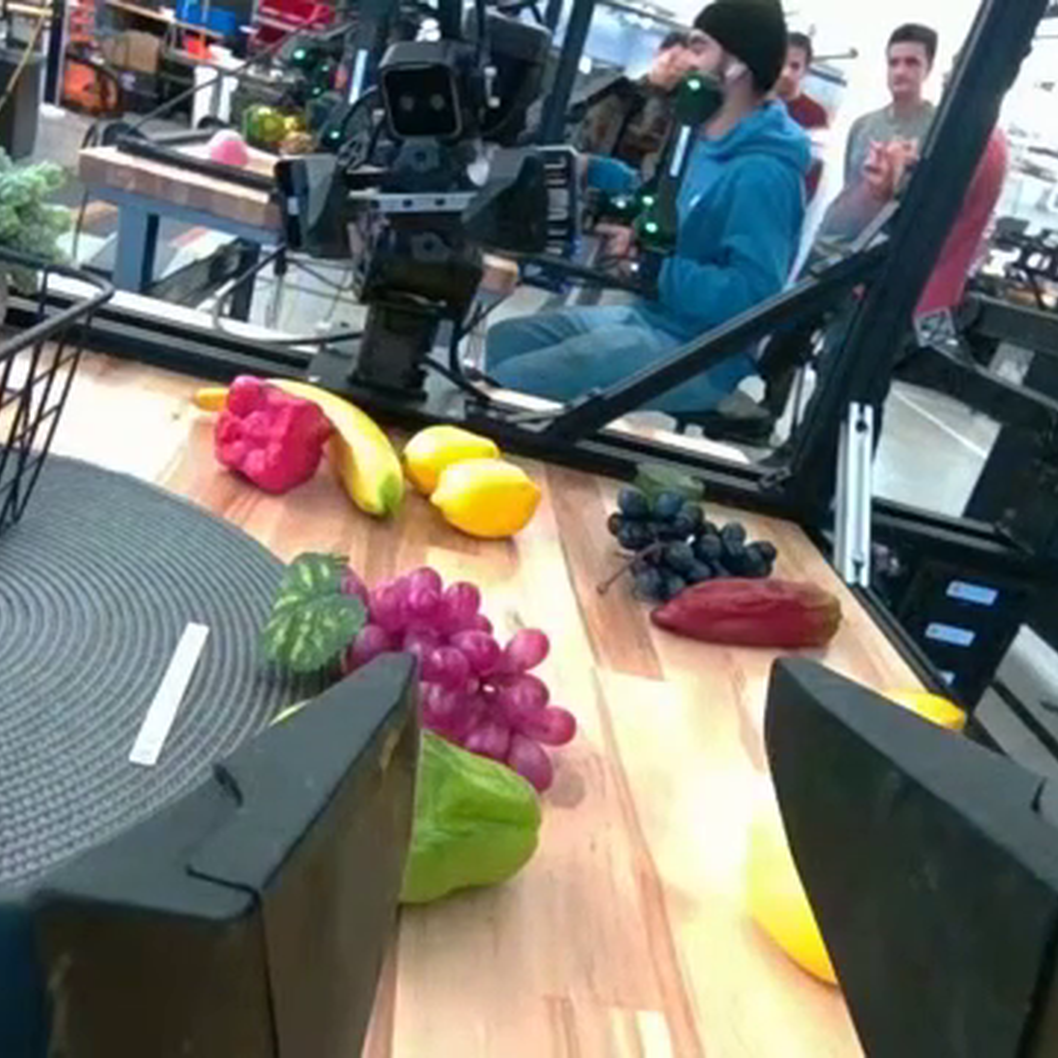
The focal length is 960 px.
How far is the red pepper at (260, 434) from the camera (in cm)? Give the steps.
True size ≈ 6.7 cm
Opposite edges: (217, 415), (319, 460)
Size in pixels = √((319 - 217)² + (460 - 415)²) = 111 px
Distance from the camera = focal length × true size / size in pixels = 960 × 6.7 / 111 = 57.9 cm
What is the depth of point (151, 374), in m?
0.697
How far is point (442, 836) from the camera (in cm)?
29.8
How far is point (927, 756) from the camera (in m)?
0.079
